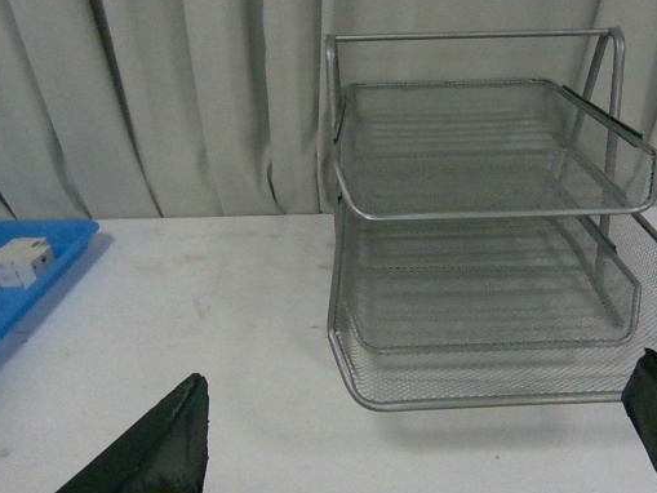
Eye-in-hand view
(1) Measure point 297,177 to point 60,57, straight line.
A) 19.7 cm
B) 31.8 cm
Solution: B
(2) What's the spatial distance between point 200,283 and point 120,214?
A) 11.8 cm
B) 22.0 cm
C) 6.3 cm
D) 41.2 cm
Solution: B
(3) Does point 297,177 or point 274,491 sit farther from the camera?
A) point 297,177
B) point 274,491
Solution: A
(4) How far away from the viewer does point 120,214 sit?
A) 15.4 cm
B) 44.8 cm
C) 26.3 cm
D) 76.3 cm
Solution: D
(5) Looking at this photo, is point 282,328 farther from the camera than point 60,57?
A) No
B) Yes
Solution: A
